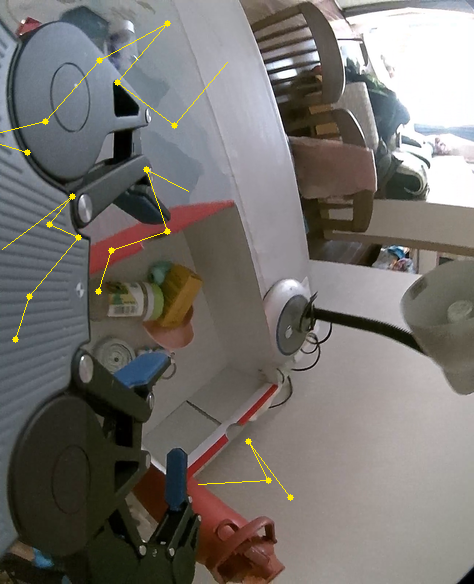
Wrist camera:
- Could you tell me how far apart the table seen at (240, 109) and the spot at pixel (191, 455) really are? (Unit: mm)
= 507
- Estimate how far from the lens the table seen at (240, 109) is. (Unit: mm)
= 372
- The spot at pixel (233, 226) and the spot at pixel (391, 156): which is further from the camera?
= spot at pixel (391, 156)
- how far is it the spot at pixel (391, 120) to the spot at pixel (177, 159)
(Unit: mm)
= 1963
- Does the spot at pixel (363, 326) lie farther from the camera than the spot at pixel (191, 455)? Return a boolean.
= true
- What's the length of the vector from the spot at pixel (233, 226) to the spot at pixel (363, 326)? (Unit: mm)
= 320
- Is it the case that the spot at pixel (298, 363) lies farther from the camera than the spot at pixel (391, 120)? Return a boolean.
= false
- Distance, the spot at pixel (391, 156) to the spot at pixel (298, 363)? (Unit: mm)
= 1485
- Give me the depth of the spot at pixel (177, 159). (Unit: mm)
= 317
